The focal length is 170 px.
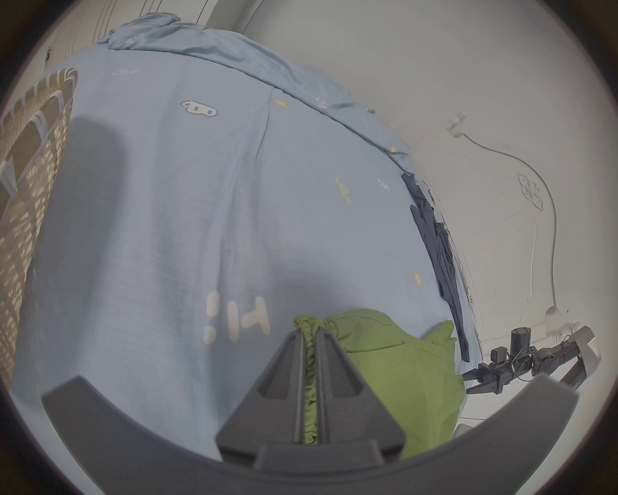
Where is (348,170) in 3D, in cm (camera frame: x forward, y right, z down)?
(29.8, 7.5, -14.6)

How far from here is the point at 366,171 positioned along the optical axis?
1.166 ft

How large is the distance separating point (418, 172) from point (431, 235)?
0.796 metres

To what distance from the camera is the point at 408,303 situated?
23.6cm

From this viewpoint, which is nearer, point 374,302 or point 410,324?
point 374,302

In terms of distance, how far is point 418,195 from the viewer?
1.757 feet

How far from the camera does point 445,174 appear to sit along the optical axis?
81.1 centimetres

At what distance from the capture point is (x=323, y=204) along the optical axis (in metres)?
0.206

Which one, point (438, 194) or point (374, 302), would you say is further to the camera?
point (438, 194)

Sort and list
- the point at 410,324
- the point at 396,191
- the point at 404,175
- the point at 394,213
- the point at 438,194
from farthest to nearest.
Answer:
the point at 438,194 → the point at 404,175 → the point at 396,191 → the point at 394,213 → the point at 410,324

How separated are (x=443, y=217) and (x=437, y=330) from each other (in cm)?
85.8

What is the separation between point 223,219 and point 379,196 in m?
0.321

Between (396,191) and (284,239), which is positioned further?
(396,191)

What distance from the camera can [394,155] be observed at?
0.608 meters

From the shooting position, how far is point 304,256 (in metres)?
0.156

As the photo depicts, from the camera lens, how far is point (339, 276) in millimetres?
172

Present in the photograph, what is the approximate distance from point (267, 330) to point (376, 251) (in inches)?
7.39

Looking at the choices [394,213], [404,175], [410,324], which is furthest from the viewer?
[404,175]

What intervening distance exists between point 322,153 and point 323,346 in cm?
29.0

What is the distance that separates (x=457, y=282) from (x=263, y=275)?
0.746 metres

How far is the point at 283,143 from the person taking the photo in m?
0.216

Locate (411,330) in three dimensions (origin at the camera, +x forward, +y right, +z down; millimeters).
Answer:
(214, 157, 128)

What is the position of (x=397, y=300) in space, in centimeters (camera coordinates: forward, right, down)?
(22.0, 13.0, 7.9)
